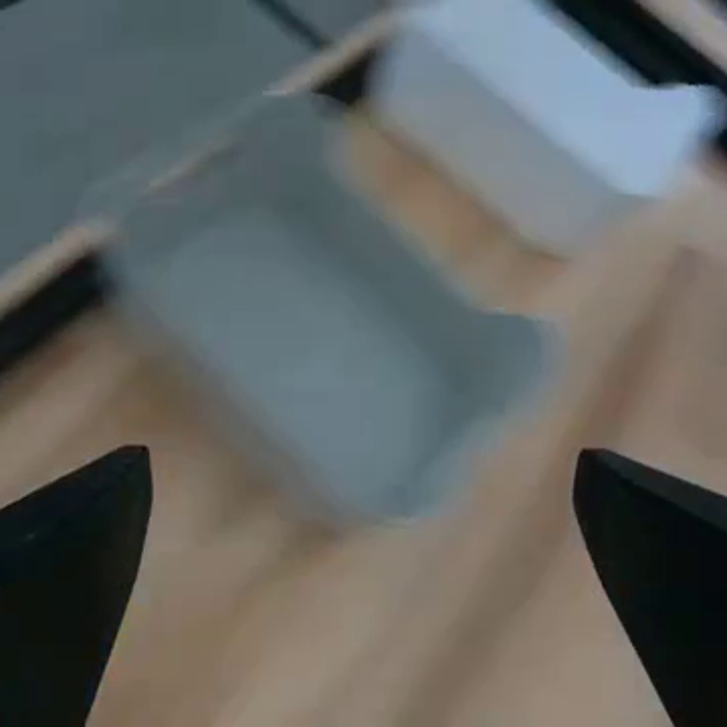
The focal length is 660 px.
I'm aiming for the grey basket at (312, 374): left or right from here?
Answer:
left
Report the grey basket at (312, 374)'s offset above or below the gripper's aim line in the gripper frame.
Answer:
down by 6.8 centimeters
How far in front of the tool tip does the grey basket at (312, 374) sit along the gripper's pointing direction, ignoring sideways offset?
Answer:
roughly 23.8 centimeters
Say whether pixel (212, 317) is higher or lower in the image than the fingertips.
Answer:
higher
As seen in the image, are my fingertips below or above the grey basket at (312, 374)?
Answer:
below
